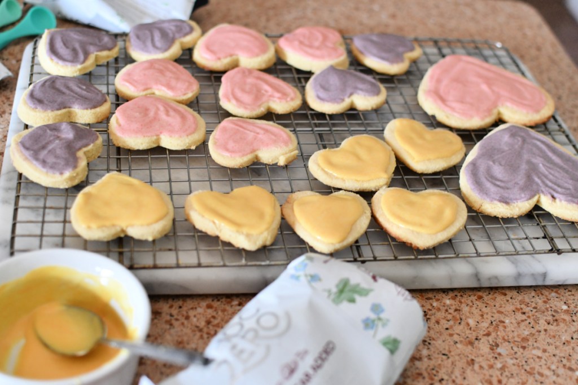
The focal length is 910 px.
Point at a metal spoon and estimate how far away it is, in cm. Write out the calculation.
Location: (99, 337)
Edge pixels: (33, 325), (210, 361)
Apparent size = sqrt((210 - 33)^2 + (361 - 325)^2) = 181 px
Physical size ≈ 9.8 cm
Depth = focal length * physical size / apparent size = 910 * 9.8 / 181 = 49.3 cm
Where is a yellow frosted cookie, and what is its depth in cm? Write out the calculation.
Location: (121, 209)
Edge pixels: (70, 208), (173, 211)
Apparent size = sqrt((173 - 70)^2 + (211 - 208)^2) = 103 px
Physical size ≈ 6.5 cm
Depth = focal length * physical size / apparent size = 910 * 6.5 / 103 = 57.4 cm
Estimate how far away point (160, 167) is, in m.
0.638
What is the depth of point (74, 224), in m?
0.567
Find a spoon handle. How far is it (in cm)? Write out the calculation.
Location: (161, 353)
Edge pixels: (101, 341), (209, 362)
Apparent size = sqrt((209 - 101)^2 + (362 - 341)^2) = 110 px
Physical size ≈ 5.7 cm
Depth = focal length * physical size / apparent size = 910 * 5.7 / 110 = 47.2 cm
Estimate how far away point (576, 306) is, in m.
0.606
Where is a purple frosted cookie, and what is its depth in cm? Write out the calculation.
Location: (62, 101)
Edge pixels: (20, 102), (110, 101)
Apparent size = sqrt((110 - 20)^2 + (102 - 101)^2) = 90 px
Physical size ≈ 6.4 cm
Depth = focal length * physical size / apparent size = 910 * 6.4 / 90 = 64.7 cm
